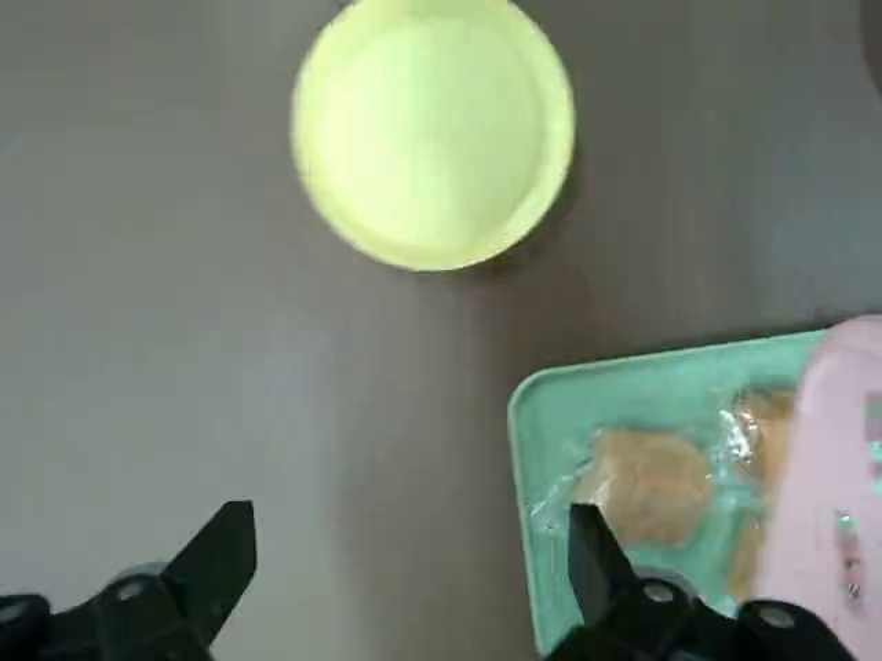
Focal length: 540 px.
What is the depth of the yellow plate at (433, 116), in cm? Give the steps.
True size ≈ 19.1 cm
Edges: (291, 134), (573, 134)
Size in the image = 573 − 291 = 282 px
Distance from the camera = focal length × true size ÷ size in the image = 540 × 19.1 ÷ 282 = 36.6 cm
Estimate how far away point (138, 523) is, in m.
0.426
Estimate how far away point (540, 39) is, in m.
0.349
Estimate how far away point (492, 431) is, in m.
0.414
